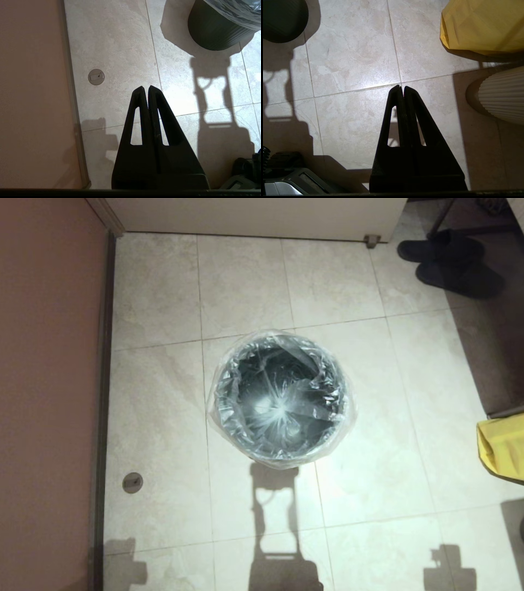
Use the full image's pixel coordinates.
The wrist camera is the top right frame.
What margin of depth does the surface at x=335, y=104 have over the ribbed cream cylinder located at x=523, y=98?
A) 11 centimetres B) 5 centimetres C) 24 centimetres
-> C)
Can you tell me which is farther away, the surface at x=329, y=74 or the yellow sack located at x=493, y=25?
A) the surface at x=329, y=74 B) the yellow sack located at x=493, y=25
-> A)
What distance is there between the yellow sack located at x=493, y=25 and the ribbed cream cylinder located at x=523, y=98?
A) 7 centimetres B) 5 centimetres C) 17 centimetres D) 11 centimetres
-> C)
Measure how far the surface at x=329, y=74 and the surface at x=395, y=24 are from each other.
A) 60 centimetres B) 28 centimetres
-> B)
